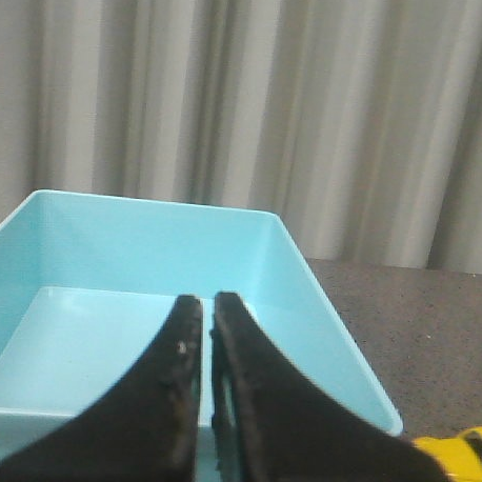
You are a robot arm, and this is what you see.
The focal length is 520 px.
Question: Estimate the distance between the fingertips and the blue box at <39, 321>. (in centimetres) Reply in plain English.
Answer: The straight-line distance between the gripper tips and the blue box at <39, 321> is 37.9 centimetres.

